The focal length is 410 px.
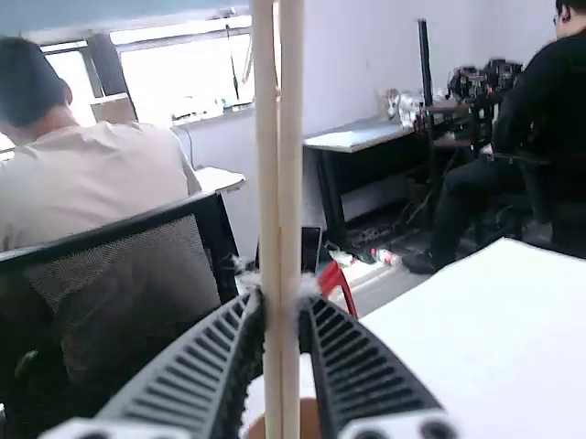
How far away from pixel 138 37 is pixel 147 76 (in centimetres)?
17.9

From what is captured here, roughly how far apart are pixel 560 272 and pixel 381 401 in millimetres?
650

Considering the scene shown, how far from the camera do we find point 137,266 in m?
0.671

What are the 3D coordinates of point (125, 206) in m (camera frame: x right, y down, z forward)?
(-0.298, -0.025, 0.735)

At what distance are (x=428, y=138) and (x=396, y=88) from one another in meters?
0.641

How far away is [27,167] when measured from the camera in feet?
2.266

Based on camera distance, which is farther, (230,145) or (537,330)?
(230,145)

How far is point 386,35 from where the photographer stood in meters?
2.495

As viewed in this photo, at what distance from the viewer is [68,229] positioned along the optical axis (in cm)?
68.1

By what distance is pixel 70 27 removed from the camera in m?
1.775

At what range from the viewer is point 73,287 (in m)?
0.632

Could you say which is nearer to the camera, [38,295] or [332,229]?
[38,295]

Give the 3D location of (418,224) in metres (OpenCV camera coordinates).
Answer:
(0.748, 0.026, 2.477)

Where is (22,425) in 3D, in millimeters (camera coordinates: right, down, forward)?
(-468, 354, 707)

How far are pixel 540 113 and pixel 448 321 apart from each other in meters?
1.108

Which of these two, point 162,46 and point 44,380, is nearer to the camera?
point 44,380

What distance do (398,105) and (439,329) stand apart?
194.1cm

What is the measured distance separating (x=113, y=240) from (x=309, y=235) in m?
0.854

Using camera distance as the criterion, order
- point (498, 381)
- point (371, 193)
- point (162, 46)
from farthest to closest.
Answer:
point (371, 193) > point (162, 46) > point (498, 381)

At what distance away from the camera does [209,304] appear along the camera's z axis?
79.2 centimetres

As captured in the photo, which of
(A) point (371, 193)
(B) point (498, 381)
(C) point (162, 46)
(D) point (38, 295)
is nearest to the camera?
(B) point (498, 381)

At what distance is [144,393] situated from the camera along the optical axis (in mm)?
84

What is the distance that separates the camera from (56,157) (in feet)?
2.338
